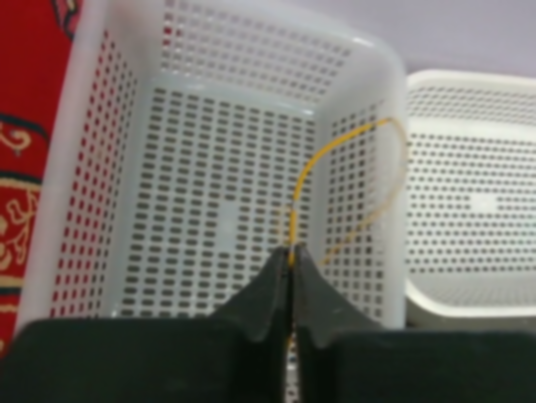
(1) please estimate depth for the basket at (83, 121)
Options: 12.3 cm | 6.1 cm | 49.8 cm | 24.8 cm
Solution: 24.8 cm
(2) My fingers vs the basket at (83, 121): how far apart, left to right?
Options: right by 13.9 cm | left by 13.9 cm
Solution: left by 13.9 cm
